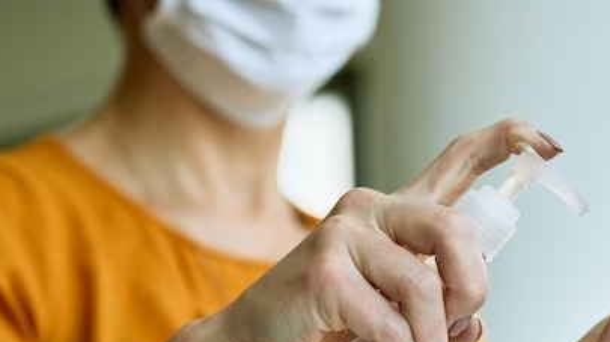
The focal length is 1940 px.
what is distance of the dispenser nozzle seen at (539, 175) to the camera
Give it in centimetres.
Its depth is about 79.6 centimetres.
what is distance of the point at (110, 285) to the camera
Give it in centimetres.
Its depth is about 108.9 centimetres.
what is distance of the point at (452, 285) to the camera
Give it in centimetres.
Its depth is about 74.4 centimetres.
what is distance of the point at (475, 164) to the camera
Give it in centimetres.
Its depth is about 78.6 centimetres.
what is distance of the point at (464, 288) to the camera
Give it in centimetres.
Its depth is about 74.4 centimetres.
